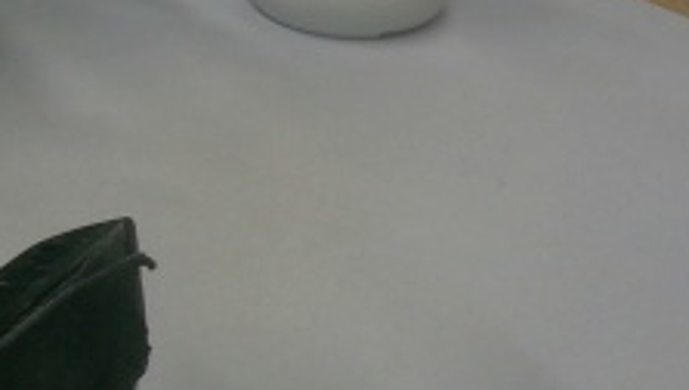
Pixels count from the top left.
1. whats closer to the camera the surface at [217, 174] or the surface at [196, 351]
surface at [196, 351]
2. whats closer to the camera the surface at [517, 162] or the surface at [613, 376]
surface at [613, 376]
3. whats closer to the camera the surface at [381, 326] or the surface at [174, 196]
surface at [381, 326]
